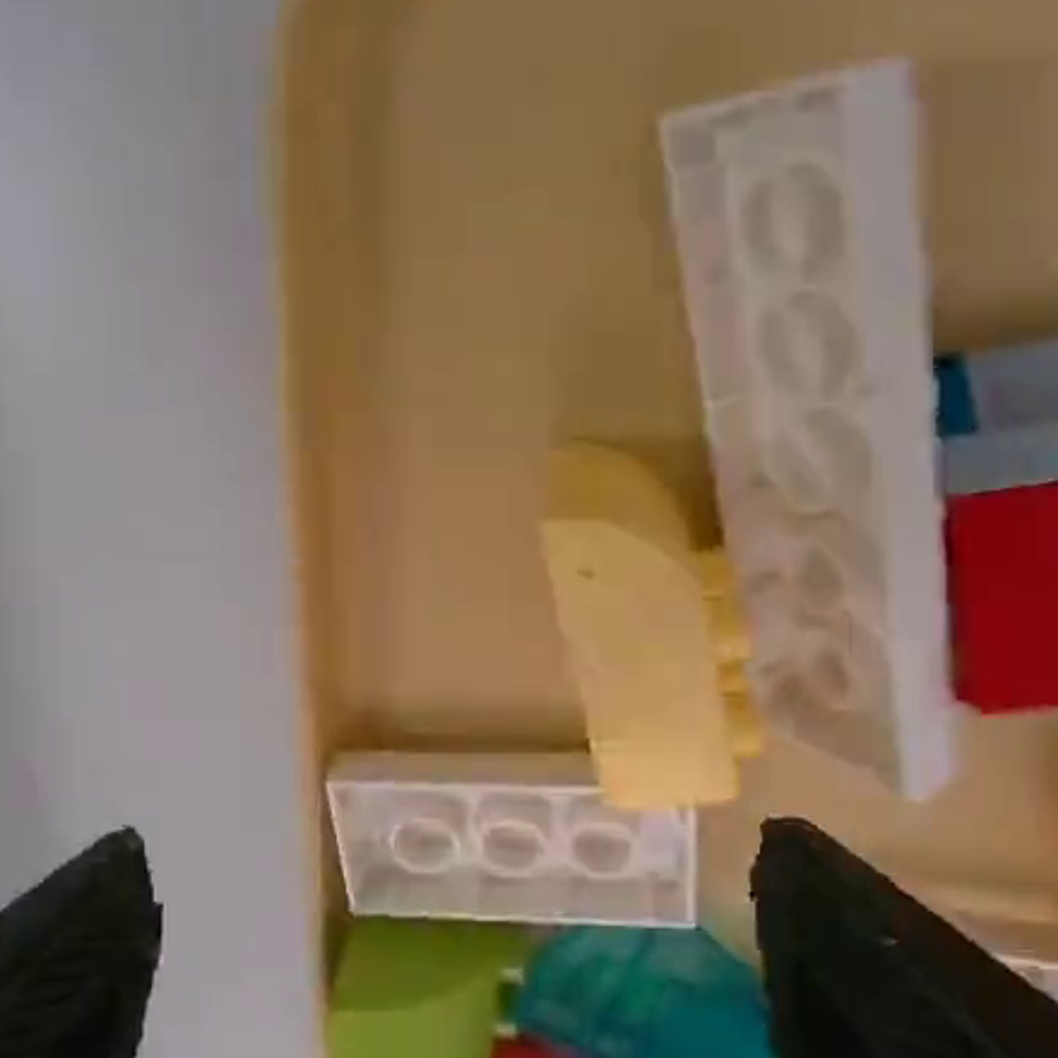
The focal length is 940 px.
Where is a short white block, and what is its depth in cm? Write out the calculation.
Position in the image: (508, 837)
Endpoints: (335, 839), (696, 839)
Size in pixels = 696 - 335 = 361 px
True size ≈ 6.6 cm
Distance from the camera = focal length * true size / size in pixels = 940 * 6.6 / 361 = 17.2 cm
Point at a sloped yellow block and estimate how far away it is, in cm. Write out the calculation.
Position in the image: (640, 672)
Endpoints: (610, 448), (687, 810)
Size in pixels = sqrt((687 - 610)^2 + (810 - 448)^2) = 370 px
True size ≈ 5.6 cm
Distance from the camera = focal length * true size / size in pixels = 940 * 5.6 / 370 = 14.2 cm
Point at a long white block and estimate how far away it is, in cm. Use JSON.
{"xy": [821, 429], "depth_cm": 12.8}
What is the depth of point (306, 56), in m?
0.133
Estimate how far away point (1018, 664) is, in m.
0.123
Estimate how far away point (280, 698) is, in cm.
17.9
